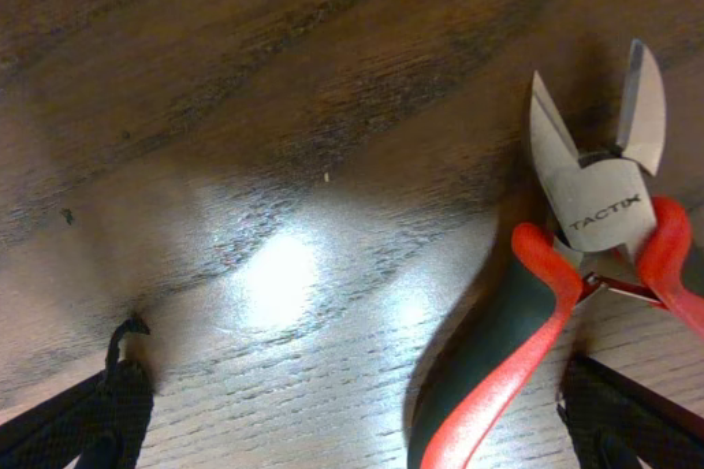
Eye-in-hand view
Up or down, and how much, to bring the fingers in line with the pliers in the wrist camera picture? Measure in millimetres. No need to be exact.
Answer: Move 46 millimeters up.
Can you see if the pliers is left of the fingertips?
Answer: nope
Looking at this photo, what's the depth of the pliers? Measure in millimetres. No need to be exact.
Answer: It's about 65 millimeters away.
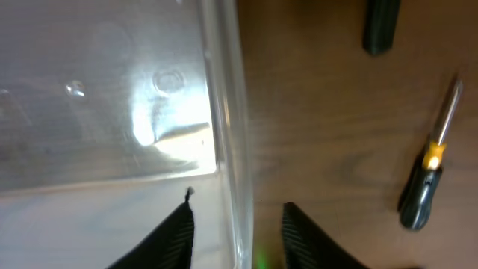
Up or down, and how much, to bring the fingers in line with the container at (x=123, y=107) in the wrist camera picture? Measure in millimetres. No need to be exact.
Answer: Move 18 millimeters up.
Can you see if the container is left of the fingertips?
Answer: yep
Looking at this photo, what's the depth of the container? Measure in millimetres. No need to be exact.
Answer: It's about 166 millimeters away.
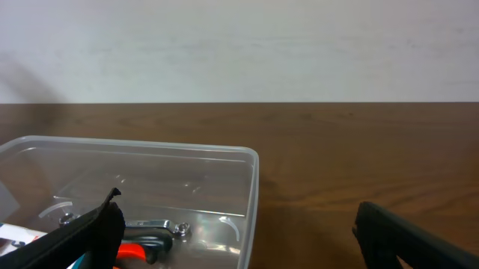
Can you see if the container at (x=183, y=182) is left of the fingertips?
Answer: yep
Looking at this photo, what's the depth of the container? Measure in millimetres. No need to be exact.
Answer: It's about 304 millimeters away.
